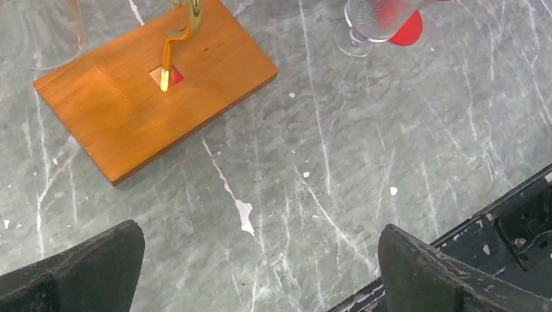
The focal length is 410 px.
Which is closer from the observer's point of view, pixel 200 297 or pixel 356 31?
pixel 200 297

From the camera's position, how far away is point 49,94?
37.9 cm

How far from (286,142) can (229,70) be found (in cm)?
9.8

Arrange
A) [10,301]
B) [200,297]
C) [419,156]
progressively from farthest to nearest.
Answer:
[419,156], [200,297], [10,301]

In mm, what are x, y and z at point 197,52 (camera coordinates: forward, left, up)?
(436, 82, 107)

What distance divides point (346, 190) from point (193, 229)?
0.17 m

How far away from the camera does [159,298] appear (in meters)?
0.37

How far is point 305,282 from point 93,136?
0.806ft

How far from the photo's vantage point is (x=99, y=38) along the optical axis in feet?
1.42

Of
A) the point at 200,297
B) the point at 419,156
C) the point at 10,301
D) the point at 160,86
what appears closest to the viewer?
the point at 10,301

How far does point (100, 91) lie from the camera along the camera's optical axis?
39.4 cm

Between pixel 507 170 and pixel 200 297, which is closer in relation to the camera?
pixel 200 297

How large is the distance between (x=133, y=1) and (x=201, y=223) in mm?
257

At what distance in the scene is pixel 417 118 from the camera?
1.688ft

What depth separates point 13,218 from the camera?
0.35 m

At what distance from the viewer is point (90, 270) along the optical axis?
0.348 ft

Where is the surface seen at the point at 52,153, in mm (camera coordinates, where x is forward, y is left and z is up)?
(382, 208, 2)

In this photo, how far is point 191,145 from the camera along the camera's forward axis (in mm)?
422

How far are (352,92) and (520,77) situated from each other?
276mm

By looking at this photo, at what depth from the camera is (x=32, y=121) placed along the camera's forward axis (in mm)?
387

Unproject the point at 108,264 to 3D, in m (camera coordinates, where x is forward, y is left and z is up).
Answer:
(0.117, 0.048, -0.031)

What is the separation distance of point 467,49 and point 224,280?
17.94 inches

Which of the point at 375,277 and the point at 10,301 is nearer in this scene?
the point at 10,301
